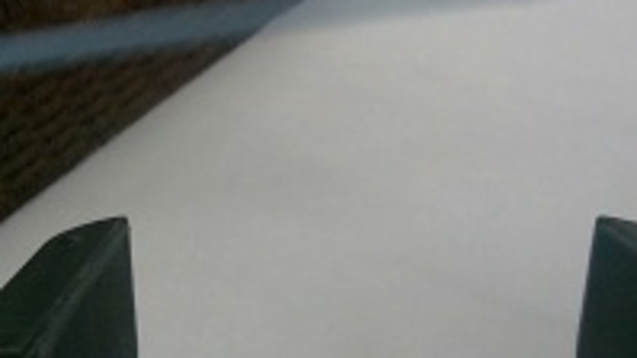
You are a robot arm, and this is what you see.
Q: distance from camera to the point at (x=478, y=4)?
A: roughly 432 millimeters
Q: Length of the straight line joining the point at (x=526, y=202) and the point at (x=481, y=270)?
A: roughly 41 millimeters
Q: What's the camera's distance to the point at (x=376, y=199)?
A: roughly 320 millimeters
